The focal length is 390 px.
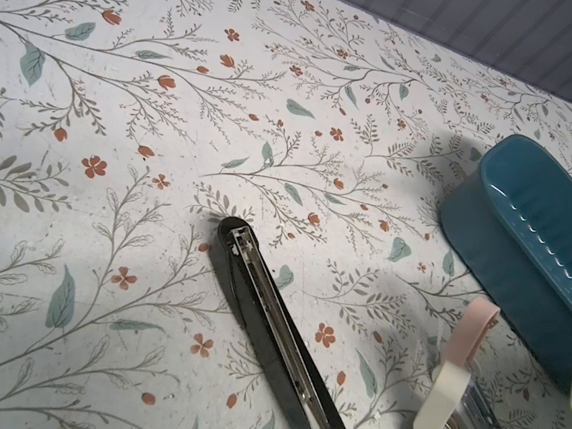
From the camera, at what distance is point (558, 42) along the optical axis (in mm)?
712

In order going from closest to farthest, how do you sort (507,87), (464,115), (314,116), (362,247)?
(362,247), (314,116), (464,115), (507,87)

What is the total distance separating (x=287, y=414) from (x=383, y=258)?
0.163 m

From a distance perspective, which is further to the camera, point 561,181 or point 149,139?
point 561,181

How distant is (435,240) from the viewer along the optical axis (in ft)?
1.295

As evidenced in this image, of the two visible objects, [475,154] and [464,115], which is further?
[464,115]

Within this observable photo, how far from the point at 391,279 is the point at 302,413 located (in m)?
0.153

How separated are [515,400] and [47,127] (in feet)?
1.384

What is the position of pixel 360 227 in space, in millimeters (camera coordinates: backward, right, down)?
(-357, 66, 12)

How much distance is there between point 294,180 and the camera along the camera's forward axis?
347 millimetres

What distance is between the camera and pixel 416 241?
0.382 m

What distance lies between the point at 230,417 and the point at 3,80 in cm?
26.0

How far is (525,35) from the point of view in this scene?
693 mm

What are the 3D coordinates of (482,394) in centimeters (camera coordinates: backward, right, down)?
(-30.1, 14.8, 12.8)

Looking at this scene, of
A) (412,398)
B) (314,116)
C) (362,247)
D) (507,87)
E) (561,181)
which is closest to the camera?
(412,398)

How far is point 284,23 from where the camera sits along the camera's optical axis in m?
0.460

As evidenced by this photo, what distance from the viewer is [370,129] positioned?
0.438 m

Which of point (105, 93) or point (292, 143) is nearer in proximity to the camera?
point (105, 93)

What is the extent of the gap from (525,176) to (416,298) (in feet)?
0.707

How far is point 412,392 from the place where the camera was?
0.973 feet

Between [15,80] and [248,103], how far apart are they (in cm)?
18.4

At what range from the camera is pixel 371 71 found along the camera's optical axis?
0.497 meters

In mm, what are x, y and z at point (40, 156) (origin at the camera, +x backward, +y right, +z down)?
(-249, -162, -35)
